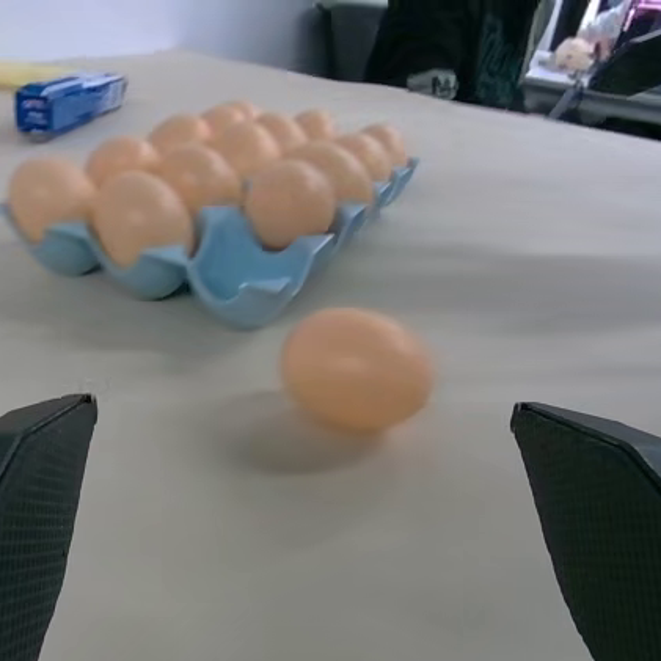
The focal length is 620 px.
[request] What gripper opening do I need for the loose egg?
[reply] 5.0 cm
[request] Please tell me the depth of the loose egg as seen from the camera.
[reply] 19.2 cm
